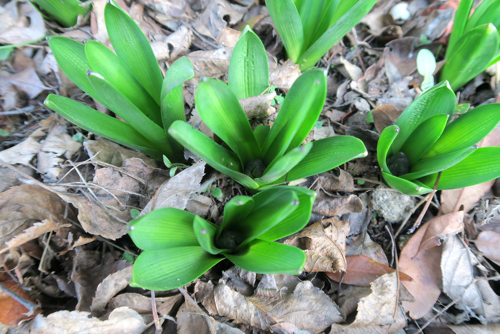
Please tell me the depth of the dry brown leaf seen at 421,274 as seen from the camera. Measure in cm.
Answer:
29.3 centimeters
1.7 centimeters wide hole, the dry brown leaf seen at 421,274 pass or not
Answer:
no
